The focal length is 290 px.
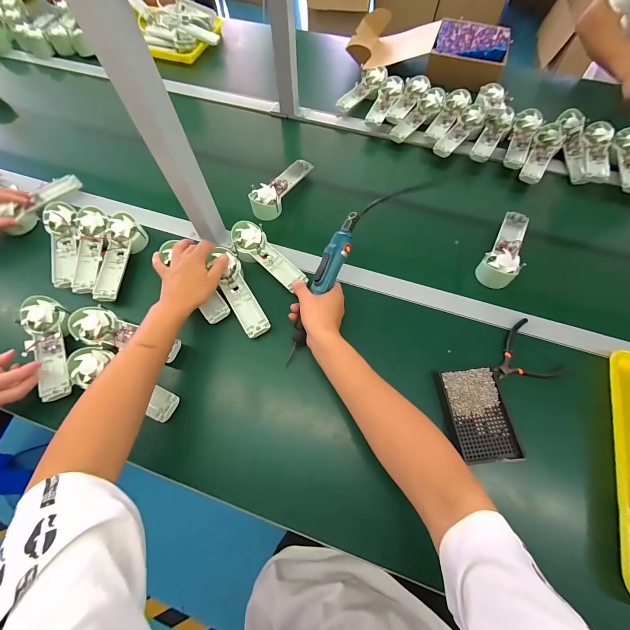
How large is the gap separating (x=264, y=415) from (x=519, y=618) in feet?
1.151

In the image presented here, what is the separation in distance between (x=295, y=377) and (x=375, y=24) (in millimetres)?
1074

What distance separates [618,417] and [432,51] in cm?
92.2

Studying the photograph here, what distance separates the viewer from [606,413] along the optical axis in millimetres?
449

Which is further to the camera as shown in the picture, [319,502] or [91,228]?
[91,228]

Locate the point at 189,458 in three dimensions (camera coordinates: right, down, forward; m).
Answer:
(-0.191, 0.220, 0.441)

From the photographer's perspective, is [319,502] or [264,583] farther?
[264,583]

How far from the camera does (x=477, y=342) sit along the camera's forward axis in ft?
1.632

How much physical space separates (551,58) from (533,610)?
8.507 feet

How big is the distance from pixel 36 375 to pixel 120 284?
186 mm

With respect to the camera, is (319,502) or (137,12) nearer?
(319,502)

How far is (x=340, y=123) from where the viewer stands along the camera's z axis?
2.505ft

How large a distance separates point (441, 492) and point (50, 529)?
0.367m

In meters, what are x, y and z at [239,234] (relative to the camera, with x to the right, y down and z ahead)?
(-0.143, -0.152, 0.547)

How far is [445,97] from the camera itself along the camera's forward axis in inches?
27.72

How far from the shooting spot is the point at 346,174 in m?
0.837

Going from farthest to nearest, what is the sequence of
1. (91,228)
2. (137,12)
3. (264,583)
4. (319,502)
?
(137,12), (91,228), (264,583), (319,502)

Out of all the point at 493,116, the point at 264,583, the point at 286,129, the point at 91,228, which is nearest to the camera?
the point at 264,583

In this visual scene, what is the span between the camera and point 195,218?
1.719 ft

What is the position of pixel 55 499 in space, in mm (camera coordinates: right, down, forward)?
(-234, 166, 260)

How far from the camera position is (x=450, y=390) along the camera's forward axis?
44.8 centimetres

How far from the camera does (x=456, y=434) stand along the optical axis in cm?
42.7

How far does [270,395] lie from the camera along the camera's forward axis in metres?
0.477
